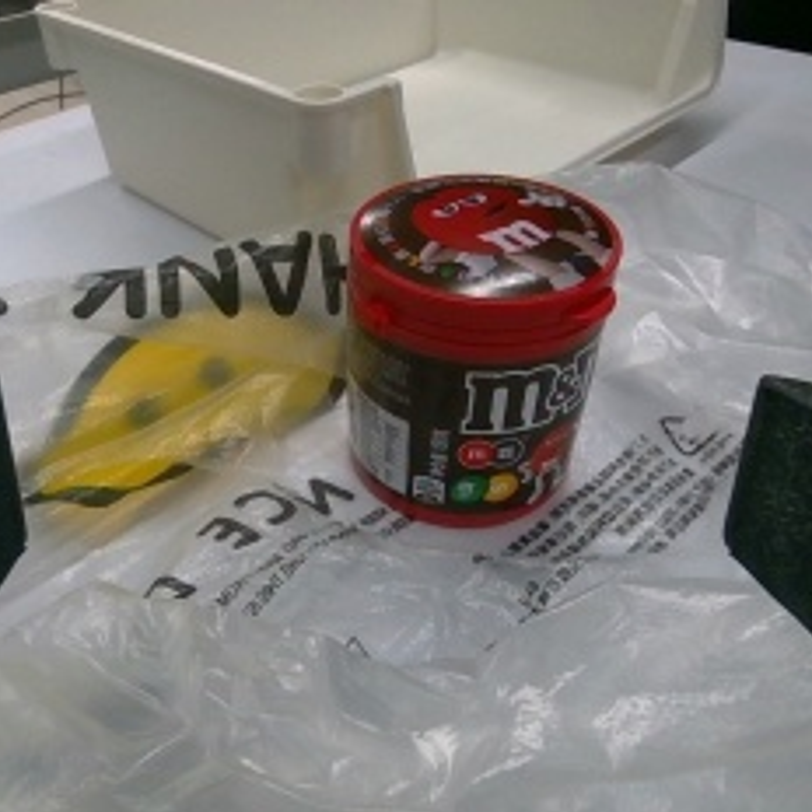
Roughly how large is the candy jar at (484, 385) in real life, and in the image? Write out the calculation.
True size ≈ 9.2 cm
Edges: (484, 176), (484, 526)
Size in pixels = 526 − 176 = 350 px
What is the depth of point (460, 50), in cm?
49.5
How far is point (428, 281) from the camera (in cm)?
16.6
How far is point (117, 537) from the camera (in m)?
0.205
